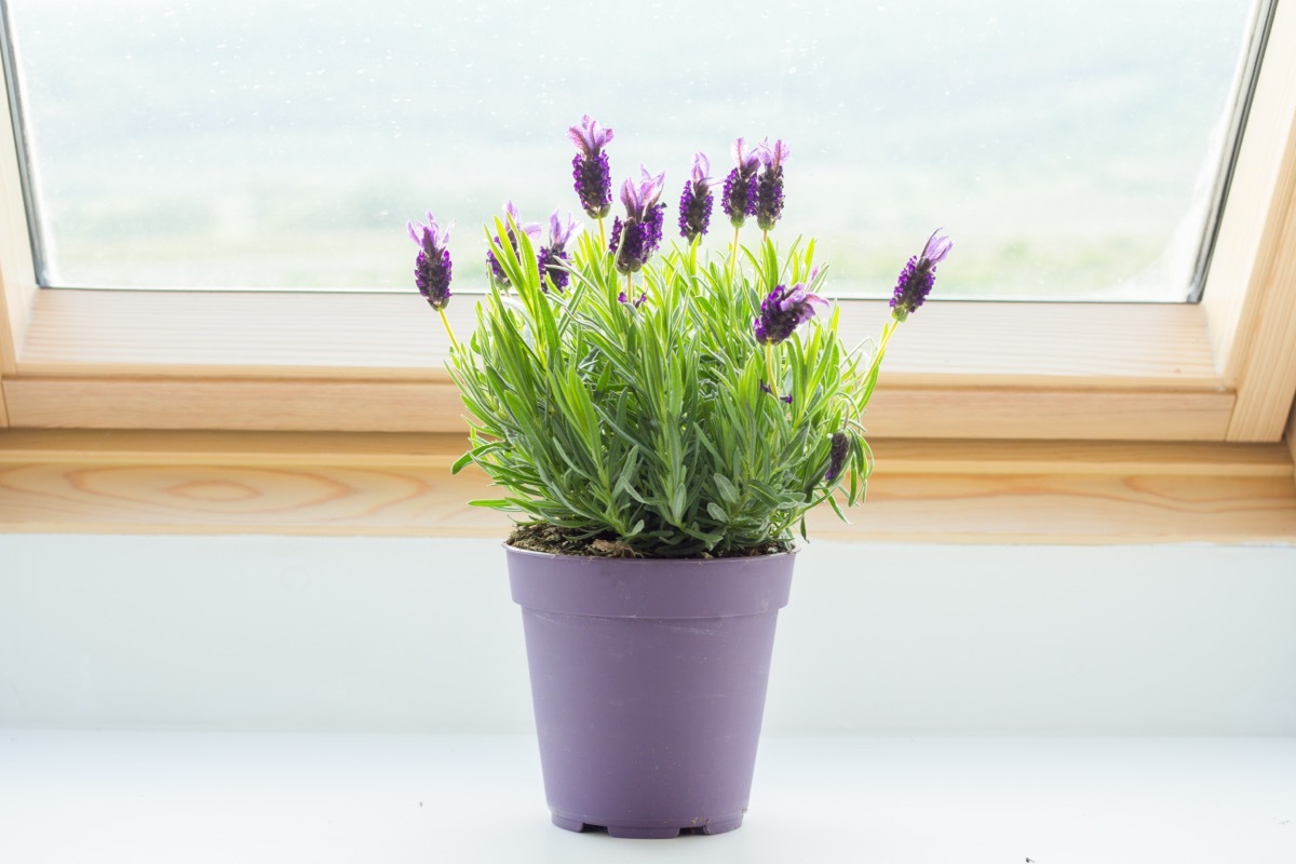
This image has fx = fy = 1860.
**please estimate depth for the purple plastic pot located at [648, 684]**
approx. 82.4 cm

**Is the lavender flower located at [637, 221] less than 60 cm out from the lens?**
no

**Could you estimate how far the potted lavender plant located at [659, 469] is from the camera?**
approx. 82.2 cm

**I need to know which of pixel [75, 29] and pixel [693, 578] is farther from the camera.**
pixel [75, 29]

